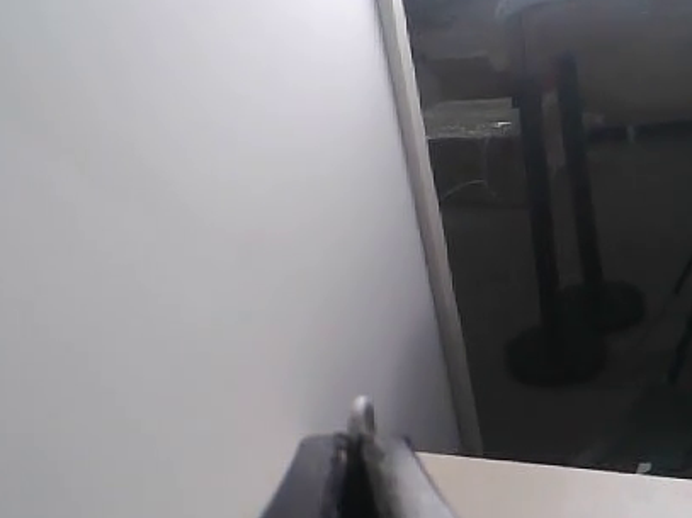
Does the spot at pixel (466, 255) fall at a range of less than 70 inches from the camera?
No
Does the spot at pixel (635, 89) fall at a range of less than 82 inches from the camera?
No
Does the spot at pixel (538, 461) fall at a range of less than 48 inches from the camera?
No
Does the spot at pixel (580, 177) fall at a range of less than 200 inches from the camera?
Yes
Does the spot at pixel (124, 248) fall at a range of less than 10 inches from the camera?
No
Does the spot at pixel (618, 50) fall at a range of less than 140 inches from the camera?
Yes
